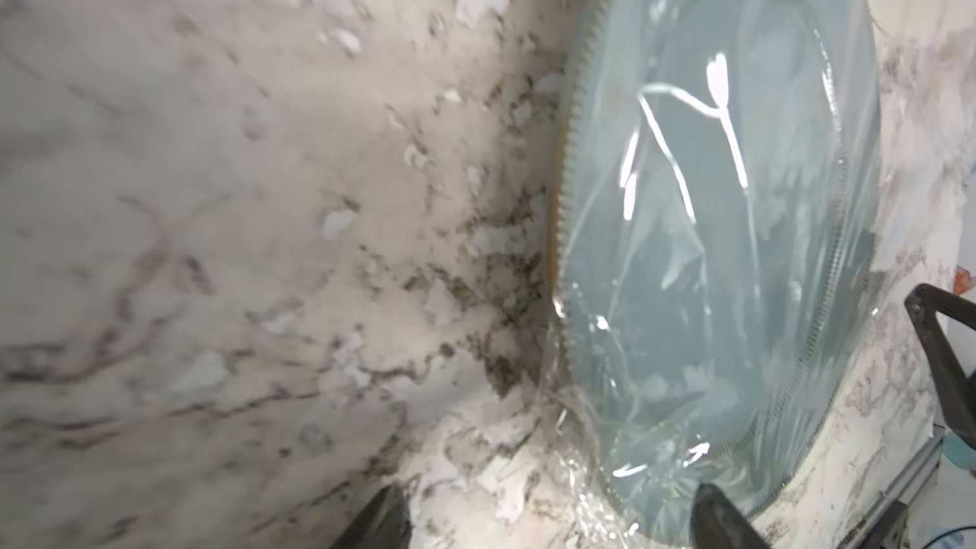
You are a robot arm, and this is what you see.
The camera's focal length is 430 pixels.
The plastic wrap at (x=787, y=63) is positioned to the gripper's right.
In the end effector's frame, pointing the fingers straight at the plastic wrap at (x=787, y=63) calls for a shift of 7.9cm right and 7.7cm up.
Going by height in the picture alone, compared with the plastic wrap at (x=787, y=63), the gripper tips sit lower.
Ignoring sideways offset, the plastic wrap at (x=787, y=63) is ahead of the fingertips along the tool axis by 8.9cm.
